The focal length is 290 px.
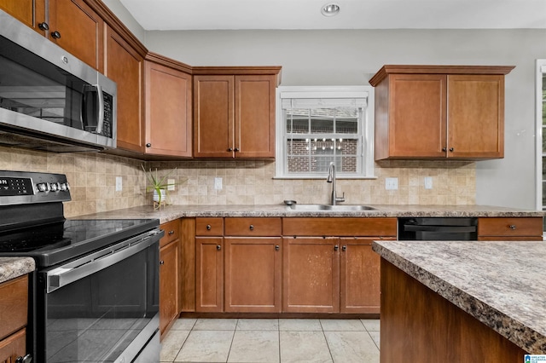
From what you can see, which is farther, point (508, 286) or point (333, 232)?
point (333, 232)

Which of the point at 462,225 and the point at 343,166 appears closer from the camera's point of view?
the point at 462,225

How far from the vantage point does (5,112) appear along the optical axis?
1.09 meters

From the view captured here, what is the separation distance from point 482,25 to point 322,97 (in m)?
1.81

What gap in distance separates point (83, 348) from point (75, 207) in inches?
46.1

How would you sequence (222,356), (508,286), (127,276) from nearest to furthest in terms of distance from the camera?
1. (508,286)
2. (127,276)
3. (222,356)

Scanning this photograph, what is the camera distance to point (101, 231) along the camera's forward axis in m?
1.40

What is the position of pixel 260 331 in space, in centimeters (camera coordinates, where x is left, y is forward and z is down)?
(9, 223, 115)

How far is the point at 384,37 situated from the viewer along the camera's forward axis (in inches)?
121

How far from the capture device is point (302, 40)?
307cm

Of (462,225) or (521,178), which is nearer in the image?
(462,225)

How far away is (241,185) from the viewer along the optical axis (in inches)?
119

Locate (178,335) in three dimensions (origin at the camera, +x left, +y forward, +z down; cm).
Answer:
(70, 218, 115)

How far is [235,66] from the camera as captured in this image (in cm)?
263

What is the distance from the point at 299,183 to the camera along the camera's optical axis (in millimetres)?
3037

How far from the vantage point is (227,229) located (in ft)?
7.82

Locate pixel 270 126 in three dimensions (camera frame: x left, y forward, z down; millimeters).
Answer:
(20, 2686, -506)

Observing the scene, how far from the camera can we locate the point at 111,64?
76.3 inches

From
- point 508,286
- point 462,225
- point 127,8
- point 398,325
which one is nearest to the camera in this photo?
point 508,286

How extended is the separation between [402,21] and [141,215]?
120 inches

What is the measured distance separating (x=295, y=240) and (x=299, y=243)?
3 cm

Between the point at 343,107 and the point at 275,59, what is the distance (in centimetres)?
89

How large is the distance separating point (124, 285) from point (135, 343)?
0.32m
